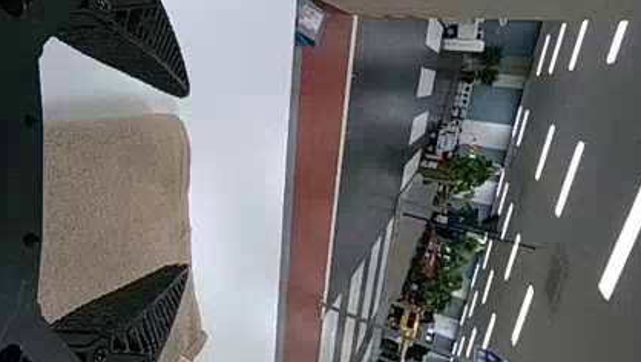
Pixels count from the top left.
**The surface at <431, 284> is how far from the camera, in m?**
9.884 m

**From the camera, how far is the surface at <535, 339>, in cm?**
502.8 cm

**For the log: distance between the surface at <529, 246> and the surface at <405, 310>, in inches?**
118.3 in

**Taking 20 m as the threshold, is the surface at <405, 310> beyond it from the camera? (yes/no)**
No

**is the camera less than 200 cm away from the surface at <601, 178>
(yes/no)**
No

